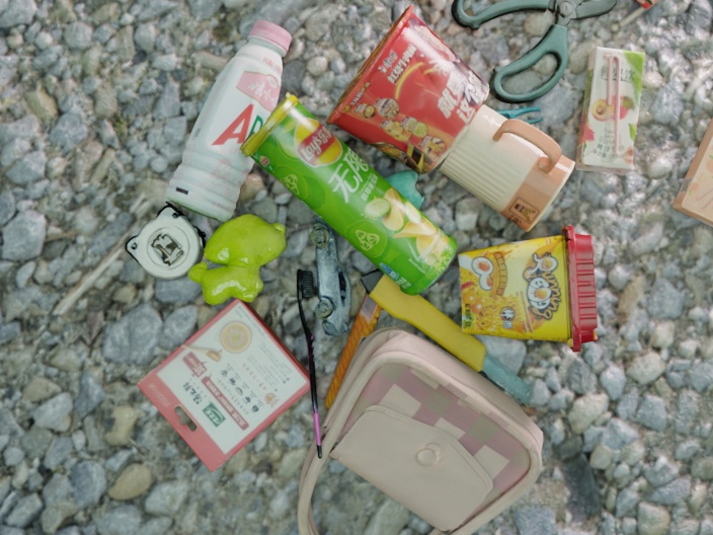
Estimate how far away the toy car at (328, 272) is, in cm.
90.5
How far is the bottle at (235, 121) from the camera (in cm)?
90.7
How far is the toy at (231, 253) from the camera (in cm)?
89.7
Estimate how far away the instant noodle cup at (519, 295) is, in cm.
88.9
